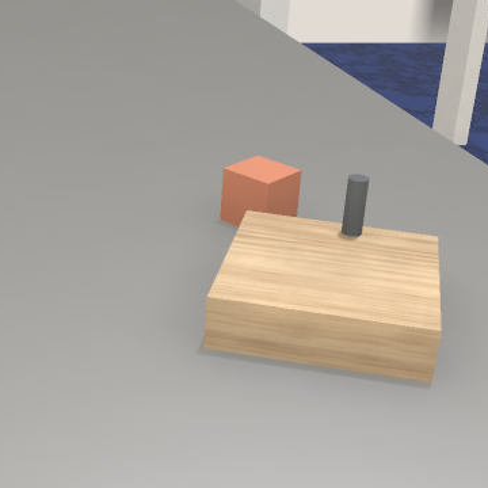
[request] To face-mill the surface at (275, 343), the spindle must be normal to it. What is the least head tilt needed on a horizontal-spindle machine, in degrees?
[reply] 0
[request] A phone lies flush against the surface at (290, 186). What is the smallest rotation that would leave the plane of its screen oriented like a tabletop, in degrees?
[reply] 90
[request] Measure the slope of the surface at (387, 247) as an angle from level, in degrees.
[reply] 0
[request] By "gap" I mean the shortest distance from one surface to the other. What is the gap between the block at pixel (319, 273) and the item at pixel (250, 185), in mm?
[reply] 29
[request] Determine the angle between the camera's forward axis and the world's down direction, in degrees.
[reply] 65
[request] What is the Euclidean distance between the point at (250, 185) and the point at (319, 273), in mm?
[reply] 113
